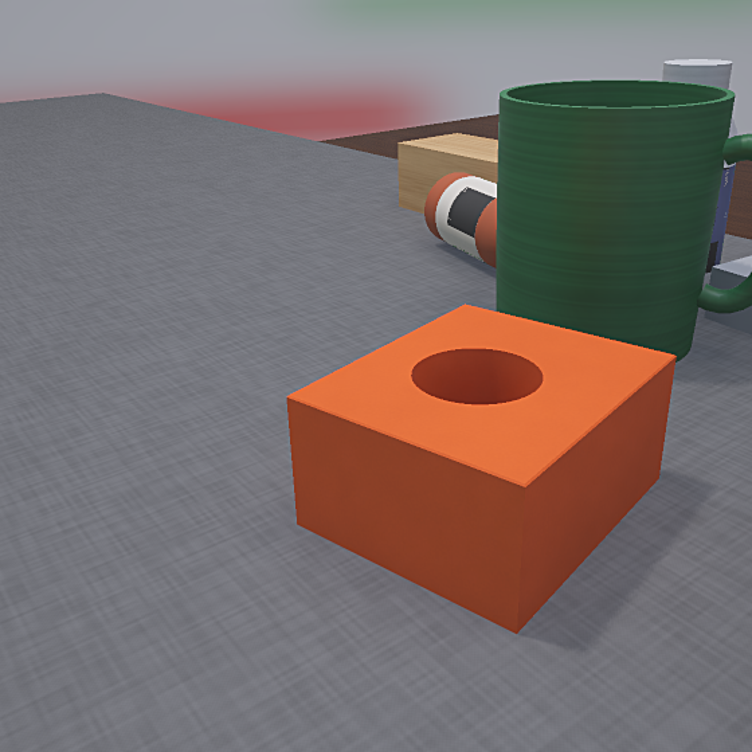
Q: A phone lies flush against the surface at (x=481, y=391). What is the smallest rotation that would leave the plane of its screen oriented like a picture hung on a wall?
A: 0°
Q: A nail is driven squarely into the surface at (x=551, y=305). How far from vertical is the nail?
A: 88°
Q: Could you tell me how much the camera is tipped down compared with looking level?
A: 25°
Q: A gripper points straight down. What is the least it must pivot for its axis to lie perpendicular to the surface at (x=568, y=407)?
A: 0°
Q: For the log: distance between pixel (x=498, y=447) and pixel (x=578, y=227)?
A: 14.3 centimeters
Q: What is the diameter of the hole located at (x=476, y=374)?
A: 3.8 centimeters
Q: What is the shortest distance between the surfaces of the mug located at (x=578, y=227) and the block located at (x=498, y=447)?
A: 5.4 centimeters
